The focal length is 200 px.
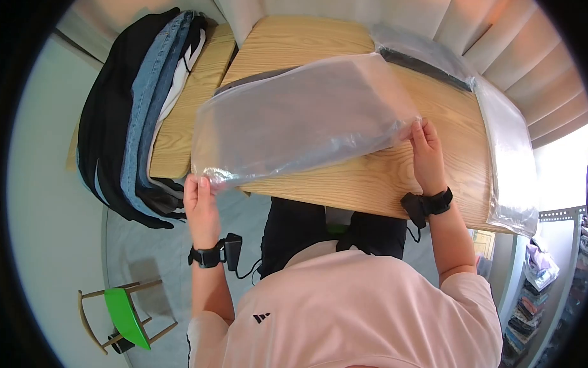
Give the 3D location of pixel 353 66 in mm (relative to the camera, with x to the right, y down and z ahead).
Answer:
(109, -226, 311)

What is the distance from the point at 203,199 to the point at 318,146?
0.641ft

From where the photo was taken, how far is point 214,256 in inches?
12.17

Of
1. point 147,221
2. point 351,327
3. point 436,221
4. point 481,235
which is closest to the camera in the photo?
point 351,327

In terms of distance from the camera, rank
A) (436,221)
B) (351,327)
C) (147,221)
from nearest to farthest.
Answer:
1. (351,327)
2. (436,221)
3. (147,221)

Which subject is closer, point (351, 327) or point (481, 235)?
point (351, 327)

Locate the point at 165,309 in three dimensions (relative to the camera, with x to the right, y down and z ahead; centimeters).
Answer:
(-98.7, 92.4, 99.7)

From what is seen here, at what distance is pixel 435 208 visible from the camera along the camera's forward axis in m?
0.27

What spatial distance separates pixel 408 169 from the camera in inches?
13.81

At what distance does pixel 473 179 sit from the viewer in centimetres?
33.2

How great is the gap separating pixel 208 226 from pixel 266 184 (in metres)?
0.13

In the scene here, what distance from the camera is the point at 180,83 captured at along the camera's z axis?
1.414 ft

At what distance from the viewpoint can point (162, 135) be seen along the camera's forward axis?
0.43m

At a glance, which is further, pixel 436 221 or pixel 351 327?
pixel 436 221

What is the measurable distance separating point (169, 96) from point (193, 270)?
1.463 feet

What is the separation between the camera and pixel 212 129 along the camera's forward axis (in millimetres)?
312

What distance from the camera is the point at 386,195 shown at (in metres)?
0.34

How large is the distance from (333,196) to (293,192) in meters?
0.07

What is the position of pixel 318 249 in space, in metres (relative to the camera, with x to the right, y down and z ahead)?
(0.058, 0.154, 0.444)

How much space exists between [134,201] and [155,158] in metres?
0.13

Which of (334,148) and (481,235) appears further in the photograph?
(481,235)

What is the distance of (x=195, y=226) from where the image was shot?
284 mm

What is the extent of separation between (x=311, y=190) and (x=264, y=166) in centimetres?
11.1
